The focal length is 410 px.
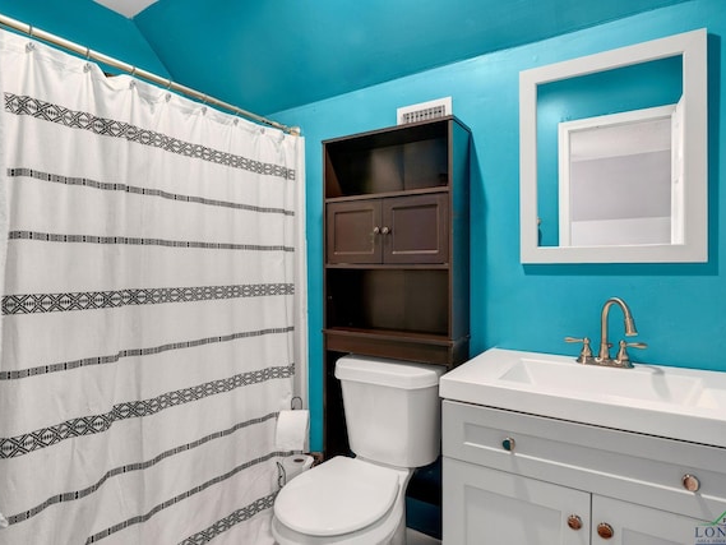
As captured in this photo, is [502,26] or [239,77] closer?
[502,26]

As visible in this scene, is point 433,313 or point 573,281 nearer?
point 573,281

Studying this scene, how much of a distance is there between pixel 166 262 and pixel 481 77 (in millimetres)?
1486

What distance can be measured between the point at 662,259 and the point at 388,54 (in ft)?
4.57

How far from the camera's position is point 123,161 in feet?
4.79

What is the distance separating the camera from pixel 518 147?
5.38 ft

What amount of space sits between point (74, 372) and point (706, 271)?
2.09 meters

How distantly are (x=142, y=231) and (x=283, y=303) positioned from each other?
2.46 ft

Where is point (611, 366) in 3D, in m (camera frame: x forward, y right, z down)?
(1.41, 0.87, 0.33)

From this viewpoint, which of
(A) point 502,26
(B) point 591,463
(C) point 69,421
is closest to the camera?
(B) point 591,463

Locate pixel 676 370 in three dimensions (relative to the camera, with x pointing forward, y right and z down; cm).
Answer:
(135, 106, 33)

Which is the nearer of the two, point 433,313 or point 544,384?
point 544,384

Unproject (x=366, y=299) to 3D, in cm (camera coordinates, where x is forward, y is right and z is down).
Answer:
(206, 2, 13)

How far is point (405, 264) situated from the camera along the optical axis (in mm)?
1684

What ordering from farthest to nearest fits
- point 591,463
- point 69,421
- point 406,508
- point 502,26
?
point 406,508
point 502,26
point 69,421
point 591,463

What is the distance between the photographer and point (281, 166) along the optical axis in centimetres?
210

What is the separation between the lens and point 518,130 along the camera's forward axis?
1640mm

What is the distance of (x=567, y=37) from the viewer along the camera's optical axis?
5.07ft

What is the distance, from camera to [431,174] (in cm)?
185

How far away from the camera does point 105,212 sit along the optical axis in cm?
142

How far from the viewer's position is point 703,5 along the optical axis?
1.33 m

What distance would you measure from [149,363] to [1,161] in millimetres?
1052

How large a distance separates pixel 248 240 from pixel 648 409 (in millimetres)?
1625
